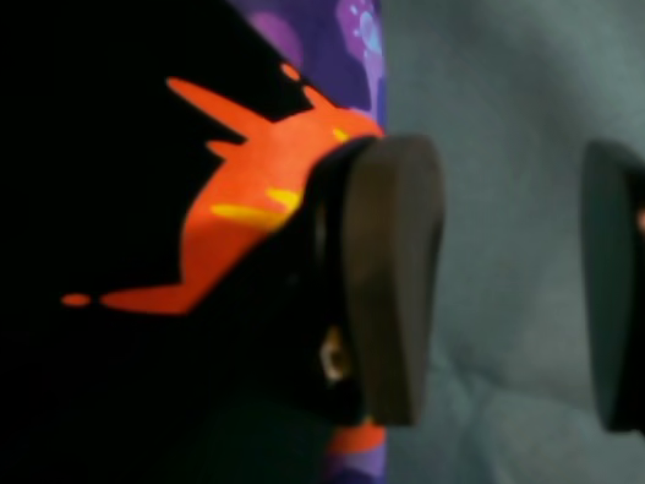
measured depth of the spot at pixel (574, 103) - 183 mm
the spot at pixel (544, 132) depth (from camera) - 185 mm
direct distance the spot at pixel (574, 103)–the spot at pixel (635, 261) - 121 mm
camera range to the spot at pixel (541, 251) - 182 mm
sensor-to-spot at pixel (635, 261) distance - 76 mm
the spot at pixel (584, 457) z distance from camera - 172 mm
